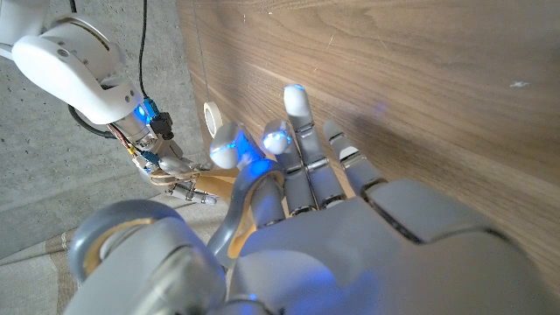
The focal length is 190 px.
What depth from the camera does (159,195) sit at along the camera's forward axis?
94.6 centimetres

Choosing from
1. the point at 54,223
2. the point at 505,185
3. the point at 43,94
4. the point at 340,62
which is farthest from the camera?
the point at 54,223

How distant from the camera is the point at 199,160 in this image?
1003 millimetres

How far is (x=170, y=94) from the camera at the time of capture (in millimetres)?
799

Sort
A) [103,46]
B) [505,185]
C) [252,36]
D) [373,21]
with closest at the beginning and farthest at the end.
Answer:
[505,185], [373,21], [103,46], [252,36]

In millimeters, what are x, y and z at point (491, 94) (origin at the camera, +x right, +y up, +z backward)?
(137, 40, -124)

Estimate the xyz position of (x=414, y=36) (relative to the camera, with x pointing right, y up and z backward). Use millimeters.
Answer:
(105, 88, -149)

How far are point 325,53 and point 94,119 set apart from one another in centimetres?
30.7

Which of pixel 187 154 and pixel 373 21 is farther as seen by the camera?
pixel 187 154

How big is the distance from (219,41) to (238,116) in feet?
0.54

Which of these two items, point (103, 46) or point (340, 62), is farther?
point (103, 46)

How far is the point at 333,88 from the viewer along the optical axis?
0.735 ft

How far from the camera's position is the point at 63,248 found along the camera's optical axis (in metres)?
0.75

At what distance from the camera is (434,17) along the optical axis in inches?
5.36

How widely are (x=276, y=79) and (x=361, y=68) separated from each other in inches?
5.98

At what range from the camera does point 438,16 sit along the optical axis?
0.13 metres

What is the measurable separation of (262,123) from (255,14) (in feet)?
0.55

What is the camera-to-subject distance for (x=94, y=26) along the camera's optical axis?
0.24 m

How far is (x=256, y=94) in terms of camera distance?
37.9 centimetres

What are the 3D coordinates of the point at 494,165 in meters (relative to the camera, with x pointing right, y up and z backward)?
(0.148, -0.002, -0.132)

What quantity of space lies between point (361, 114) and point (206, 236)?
76.4 cm

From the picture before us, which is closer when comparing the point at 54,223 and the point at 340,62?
the point at 340,62

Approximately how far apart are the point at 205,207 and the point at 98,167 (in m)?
0.44
